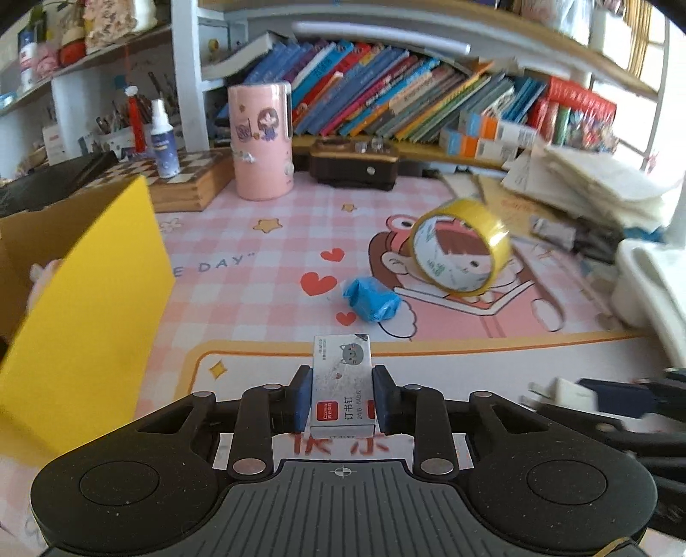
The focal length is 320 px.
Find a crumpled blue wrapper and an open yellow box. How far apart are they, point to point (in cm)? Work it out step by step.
Crumpled blue wrapper: pixel (370, 297), depth ≈ 25.1 cm
Open yellow box: pixel (86, 309), depth ≈ 14.4 cm
Gap across the image ≈ 17.3 cm
Depth gap = 25.1 - 14.4 = 10.7 cm
Distance = sqrt(gap across the image^2 + depth gap^2) = sqrt(17.3^2 + 10.7^2) = 20.3 cm
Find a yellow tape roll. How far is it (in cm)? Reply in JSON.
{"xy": [461, 246], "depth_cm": 35.5}
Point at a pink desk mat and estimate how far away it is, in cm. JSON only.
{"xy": [266, 266], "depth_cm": 31.4}
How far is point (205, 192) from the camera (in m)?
0.399
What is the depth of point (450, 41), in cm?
40.1
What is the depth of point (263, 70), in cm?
46.0
